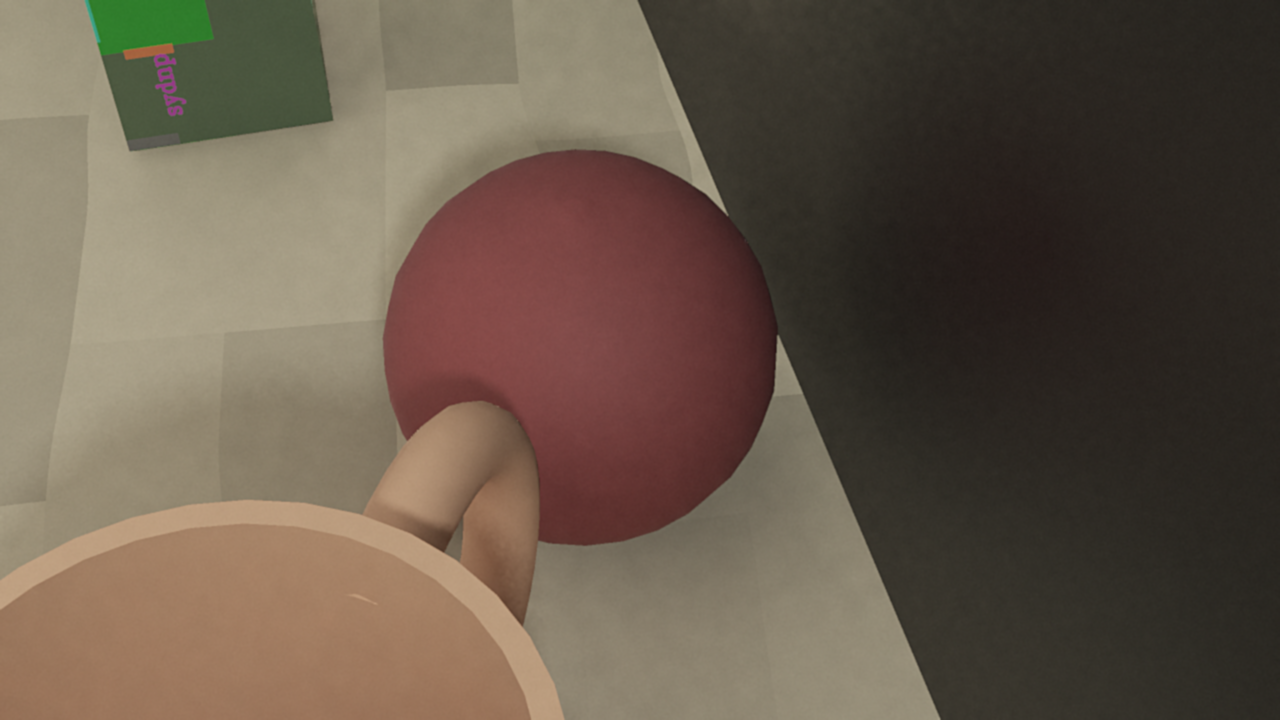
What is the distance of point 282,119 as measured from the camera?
1.137ft

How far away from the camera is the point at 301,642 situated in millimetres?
212

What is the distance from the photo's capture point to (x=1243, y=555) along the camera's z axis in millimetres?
163

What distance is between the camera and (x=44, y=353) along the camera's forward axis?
314 millimetres

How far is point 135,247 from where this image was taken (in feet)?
1.082

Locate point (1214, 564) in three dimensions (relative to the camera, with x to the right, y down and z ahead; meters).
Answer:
(0.051, 0.018, 0.169)

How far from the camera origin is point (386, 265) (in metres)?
0.326

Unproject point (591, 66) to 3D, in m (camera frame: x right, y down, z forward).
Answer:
(-0.009, -0.055, 0.359)

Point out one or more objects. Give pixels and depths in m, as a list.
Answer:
- ball (591, 335): 0.247 m

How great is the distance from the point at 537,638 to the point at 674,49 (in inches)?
4.81

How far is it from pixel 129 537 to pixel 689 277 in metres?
0.088

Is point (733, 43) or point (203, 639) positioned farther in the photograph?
point (733, 43)

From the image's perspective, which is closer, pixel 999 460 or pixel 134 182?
pixel 999 460

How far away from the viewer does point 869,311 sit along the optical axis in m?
0.259

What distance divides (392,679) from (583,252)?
0.065m

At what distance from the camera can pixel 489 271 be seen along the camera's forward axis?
25.1cm

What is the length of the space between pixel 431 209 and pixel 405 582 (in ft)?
0.488

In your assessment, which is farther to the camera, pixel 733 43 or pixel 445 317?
pixel 733 43
